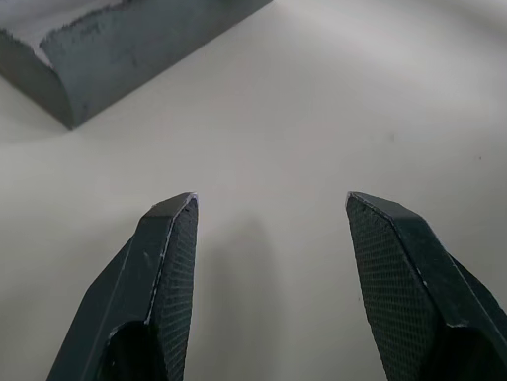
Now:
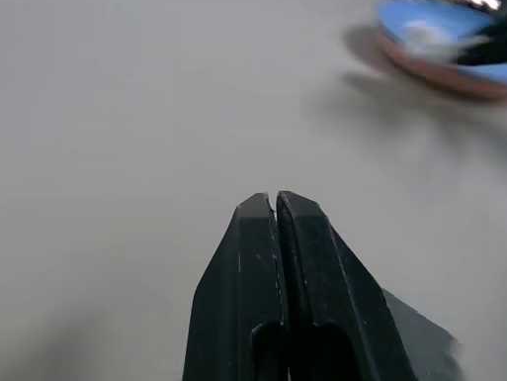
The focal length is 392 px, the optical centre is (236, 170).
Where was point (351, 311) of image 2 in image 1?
on the gripper
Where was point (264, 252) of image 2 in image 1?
on the gripper
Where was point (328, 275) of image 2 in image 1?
on the gripper
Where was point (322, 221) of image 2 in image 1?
on the gripper
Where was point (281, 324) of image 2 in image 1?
on the gripper
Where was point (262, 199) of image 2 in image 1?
on the gripper
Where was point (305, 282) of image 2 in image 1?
on the gripper
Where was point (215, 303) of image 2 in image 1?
on the gripper
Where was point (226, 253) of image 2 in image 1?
on the gripper
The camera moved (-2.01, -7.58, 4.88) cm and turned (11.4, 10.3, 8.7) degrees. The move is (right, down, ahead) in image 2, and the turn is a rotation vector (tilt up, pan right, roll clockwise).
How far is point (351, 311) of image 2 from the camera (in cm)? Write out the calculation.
In image 1: it moves with the camera, so can't triangulate
Depth by eye ~ 6.0 cm
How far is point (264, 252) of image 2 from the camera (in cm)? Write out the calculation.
In image 1: it moves with the camera, so can't triangulate
Depth by eye ~ 6.9 cm
